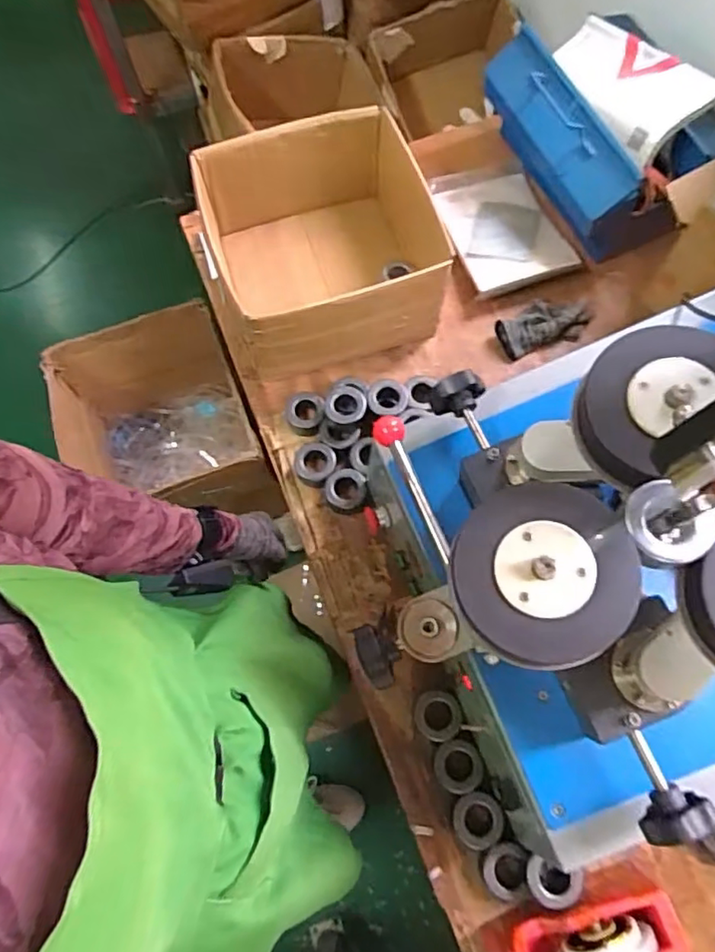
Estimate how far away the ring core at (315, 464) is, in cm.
90.0
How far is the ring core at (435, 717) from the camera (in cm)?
77.7
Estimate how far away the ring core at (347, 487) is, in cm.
88.6
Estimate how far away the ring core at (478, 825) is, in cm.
73.0
